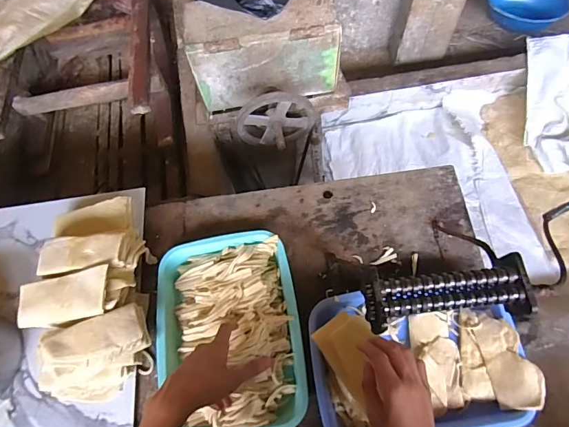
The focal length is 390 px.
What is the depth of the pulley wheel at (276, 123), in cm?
97.6
